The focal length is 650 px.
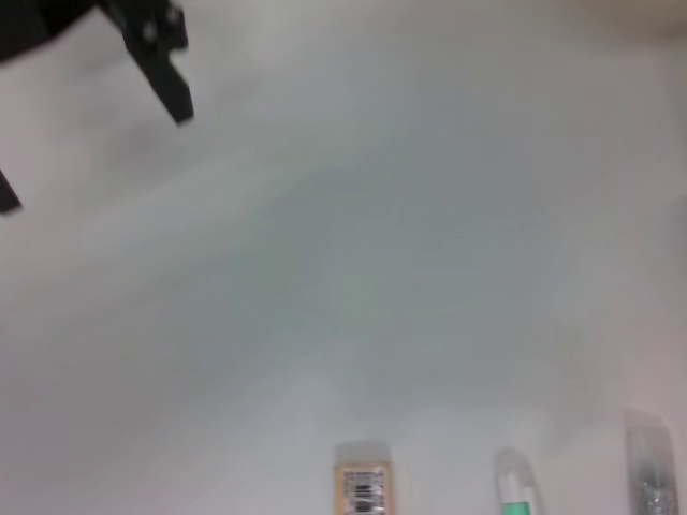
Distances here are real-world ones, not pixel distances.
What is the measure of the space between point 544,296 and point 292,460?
0.421ft

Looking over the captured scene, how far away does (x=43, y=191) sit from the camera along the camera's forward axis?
345mm

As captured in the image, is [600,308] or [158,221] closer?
[600,308]

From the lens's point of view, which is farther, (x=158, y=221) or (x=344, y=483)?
(x=158, y=221)

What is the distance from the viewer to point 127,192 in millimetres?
337

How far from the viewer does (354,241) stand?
30.6 centimetres

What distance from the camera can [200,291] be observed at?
309 mm

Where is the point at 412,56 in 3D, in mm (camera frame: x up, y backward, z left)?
(106, -341, -32)

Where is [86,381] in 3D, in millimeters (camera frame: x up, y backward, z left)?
(-56, -301, 121)

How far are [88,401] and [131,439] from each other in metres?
0.028

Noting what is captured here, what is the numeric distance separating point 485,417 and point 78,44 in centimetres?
30.6

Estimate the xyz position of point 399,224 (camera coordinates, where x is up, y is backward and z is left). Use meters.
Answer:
(0.016, -0.306, -0.023)

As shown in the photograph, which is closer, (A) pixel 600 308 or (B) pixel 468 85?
(A) pixel 600 308

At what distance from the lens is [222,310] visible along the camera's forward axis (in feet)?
0.995

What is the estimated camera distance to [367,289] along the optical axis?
0.296 m

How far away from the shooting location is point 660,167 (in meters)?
0.296

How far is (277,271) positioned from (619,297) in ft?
0.497

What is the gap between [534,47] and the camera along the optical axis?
331mm

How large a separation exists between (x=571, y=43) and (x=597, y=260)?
0.383ft

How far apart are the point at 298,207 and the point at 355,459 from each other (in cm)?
12.2

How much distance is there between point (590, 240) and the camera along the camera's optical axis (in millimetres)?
288
